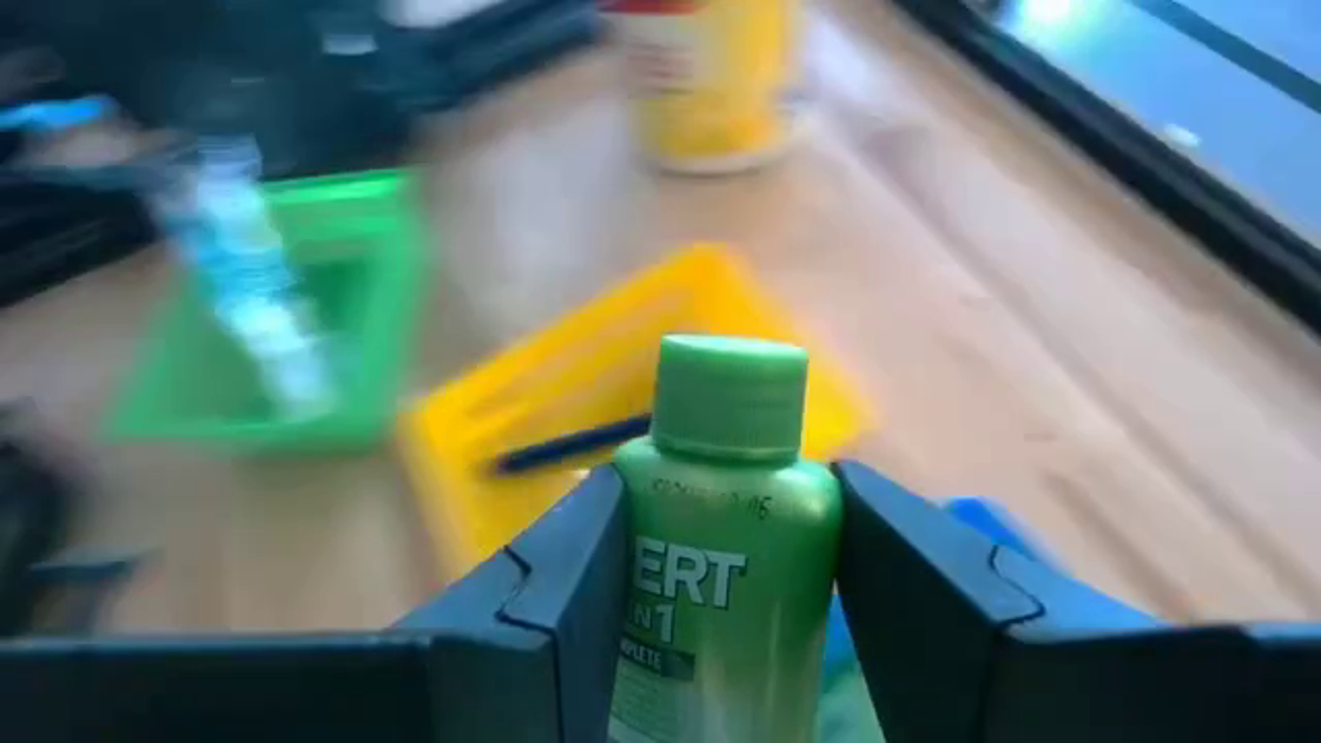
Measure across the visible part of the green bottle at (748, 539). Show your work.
Real span ≈ 2.8 cm
Endpoints: (631, 538), (839, 541)
Apparent span = √((839 − 631)² + (541 − 538)²) = 208 px
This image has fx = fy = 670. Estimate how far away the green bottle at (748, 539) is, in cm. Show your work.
Depth = focal length × real span / apparent span = 670 × 2.8 / 208 = 9.0 cm
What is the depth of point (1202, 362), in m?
0.283
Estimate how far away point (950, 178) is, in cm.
35.5
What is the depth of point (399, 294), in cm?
33.8
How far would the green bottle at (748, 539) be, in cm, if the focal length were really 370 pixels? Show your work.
Depth = focal length × real span / apparent span = 370 × 2.8 / 208 = 5.0 cm
